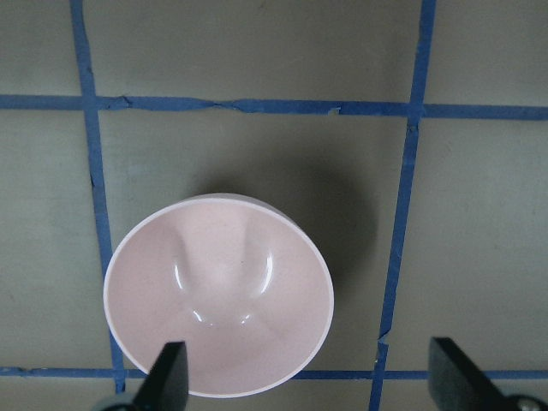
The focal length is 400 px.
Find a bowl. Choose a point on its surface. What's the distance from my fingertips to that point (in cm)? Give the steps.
Where the fingertips would meet: at (305, 351), depth ~ 16.0 cm
Bowl: at (219, 295), depth ~ 32.7 cm
Ahead = object depth - fingertip depth = 32.7 - 16.0 = 16.7 cm
Right of the fingertips ~ -6.0 cm
Down from the fingertips ~ 1.7 cm
Total distance = sqrt(ahead**2 + right**2 + down**2) = sqrt(16.7**2 + (-6.0)**2 + 1.7**2) = 17.8 cm
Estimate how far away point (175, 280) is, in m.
0.318
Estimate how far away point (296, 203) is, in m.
0.308
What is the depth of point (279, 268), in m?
0.315
